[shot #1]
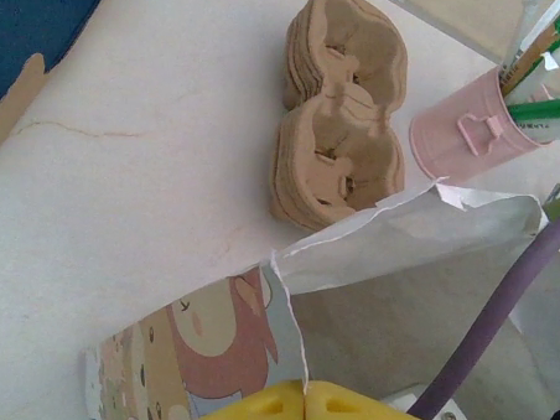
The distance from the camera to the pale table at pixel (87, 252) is 0.324 m.
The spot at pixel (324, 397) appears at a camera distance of 0.082 m.
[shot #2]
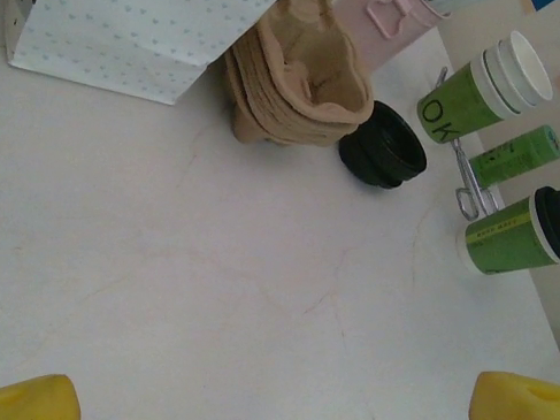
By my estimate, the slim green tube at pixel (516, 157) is 0.620 m from the camera.
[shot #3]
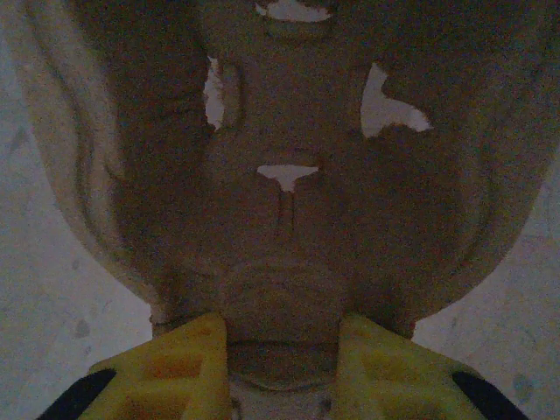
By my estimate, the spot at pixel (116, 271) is 0.085 m from the camera.
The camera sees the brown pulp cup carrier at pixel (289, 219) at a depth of 0.095 m.
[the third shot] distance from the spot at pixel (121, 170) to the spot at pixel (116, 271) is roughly 0.026 m
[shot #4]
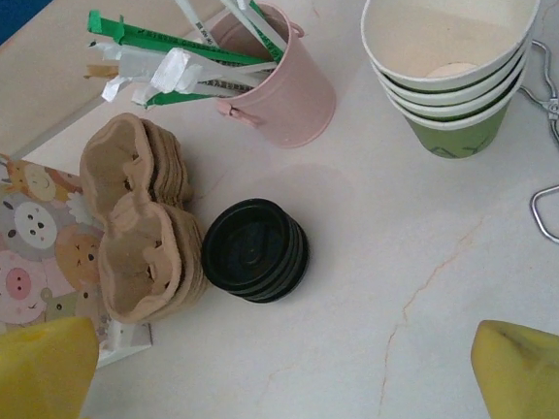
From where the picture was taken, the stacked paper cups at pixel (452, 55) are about 0.282 m away.
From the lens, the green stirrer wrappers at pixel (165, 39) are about 0.303 m away.
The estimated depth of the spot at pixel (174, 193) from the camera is 0.405 m.
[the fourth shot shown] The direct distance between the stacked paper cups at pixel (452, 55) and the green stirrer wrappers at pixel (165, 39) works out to 0.224 m.
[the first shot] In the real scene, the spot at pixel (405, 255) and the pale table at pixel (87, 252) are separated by 0.245 m, point to point.
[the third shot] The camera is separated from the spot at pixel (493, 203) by 0.078 m.
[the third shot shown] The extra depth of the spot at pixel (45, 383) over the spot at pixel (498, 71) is 0.167 m.
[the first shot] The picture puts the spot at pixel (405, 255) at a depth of 0.142 m.
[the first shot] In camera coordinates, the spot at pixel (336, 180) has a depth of 0.413 m.
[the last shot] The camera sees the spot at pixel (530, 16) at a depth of 0.184 m.
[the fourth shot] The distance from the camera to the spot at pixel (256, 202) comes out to 0.357 m.
